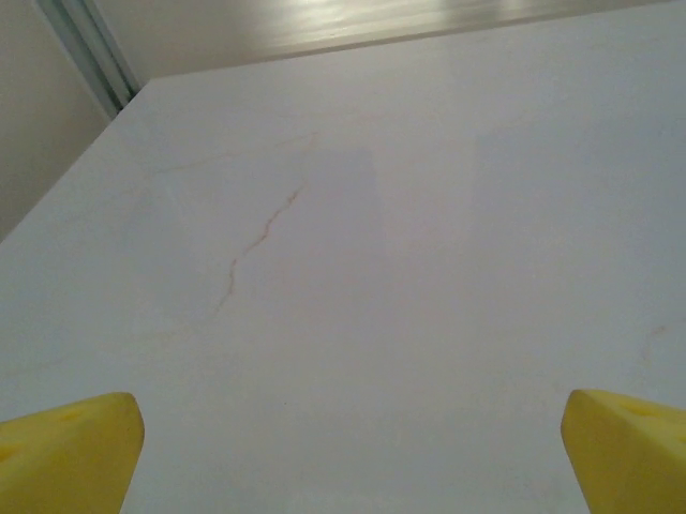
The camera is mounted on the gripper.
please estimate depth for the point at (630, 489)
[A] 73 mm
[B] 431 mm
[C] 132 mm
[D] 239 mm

[A]

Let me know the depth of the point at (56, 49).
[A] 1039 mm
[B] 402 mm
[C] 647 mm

[B]

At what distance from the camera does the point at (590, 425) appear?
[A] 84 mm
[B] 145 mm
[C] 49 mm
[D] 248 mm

[A]

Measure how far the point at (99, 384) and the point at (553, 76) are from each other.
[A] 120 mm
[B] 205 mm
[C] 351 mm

[C]

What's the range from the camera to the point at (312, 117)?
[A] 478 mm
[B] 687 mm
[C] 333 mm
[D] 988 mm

[C]

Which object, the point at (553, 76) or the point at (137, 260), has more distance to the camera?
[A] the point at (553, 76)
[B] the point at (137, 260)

[A]

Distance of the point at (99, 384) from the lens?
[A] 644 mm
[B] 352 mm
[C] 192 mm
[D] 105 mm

[C]

